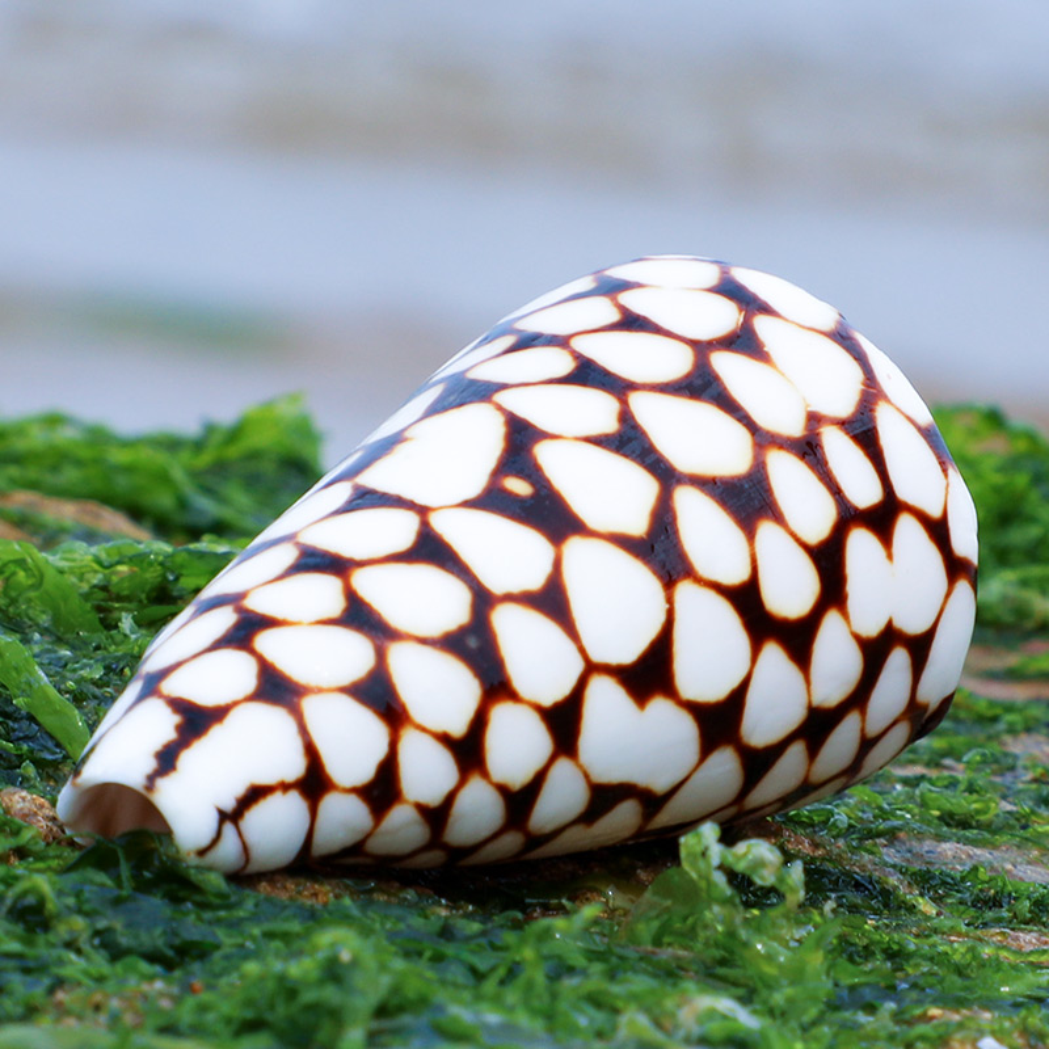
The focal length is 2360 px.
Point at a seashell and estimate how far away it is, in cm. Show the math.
Position in the image: (569, 597)
Edge pixels: (58, 807), (943, 446)
Size in the image = √((943 − 58)² + (807 − 446)²) = 956 px
Real size ≈ 6.9 cm
Distance from the camera = focal length × real size ÷ size in the image = 2360 × 6.9 ÷ 956 = 17.0 cm
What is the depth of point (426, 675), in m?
0.161
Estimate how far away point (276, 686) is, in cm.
15.8
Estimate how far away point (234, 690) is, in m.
0.158
